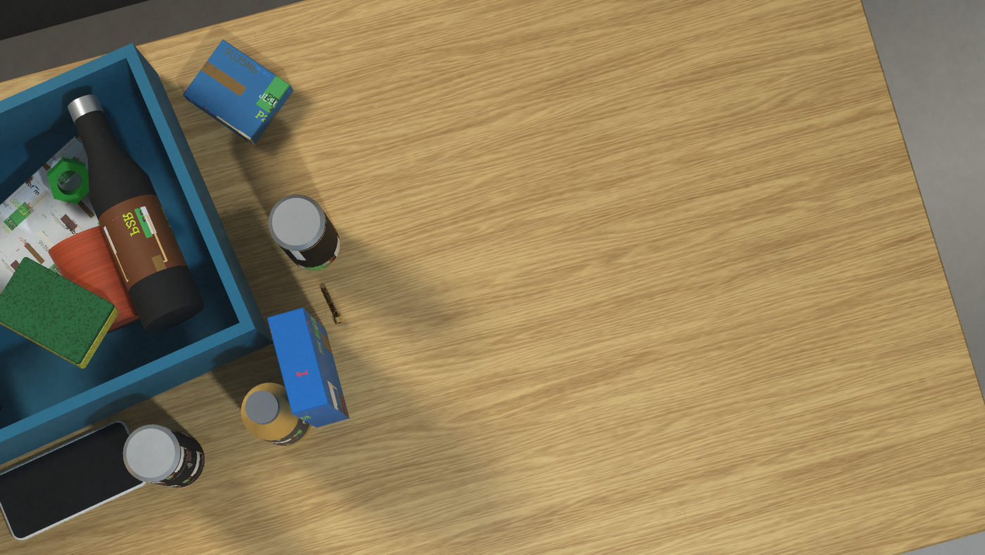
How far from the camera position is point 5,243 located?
6.325 ft

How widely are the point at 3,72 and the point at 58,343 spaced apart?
3.101 feet

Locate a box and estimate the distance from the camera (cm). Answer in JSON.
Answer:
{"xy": [307, 368], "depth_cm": 174.7}

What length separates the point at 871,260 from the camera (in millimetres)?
1923

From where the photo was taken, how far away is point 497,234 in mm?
1939

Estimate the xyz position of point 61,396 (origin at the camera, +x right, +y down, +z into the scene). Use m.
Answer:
(-0.426, 0.118, 1.927)

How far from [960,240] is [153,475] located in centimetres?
125.0

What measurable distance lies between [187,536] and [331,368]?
0.22 meters

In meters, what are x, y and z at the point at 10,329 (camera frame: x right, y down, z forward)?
(-0.479, 0.052, 1.939)

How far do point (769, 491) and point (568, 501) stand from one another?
0.641 feet

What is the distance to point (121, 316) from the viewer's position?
1.86 metres

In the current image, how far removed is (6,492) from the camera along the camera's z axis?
1.91 m

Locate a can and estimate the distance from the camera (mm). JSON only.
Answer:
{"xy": [304, 232], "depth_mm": 1810}

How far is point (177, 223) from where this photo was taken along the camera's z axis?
76.71 inches

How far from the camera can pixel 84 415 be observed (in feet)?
6.10

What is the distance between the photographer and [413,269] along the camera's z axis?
6.355 ft

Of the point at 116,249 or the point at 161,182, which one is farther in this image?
the point at 161,182
